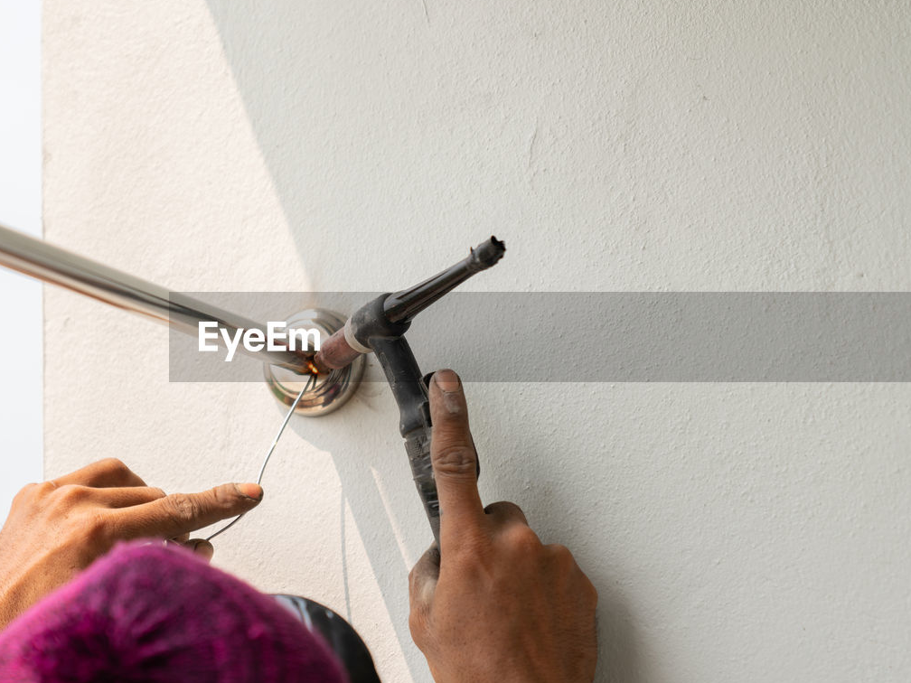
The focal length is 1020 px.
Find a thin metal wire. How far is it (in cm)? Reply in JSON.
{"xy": [271, 450], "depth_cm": 57.1}
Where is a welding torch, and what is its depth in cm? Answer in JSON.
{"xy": [399, 358], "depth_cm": 48.6}
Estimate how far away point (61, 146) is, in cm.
68.1
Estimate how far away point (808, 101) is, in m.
0.471
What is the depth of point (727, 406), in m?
0.478
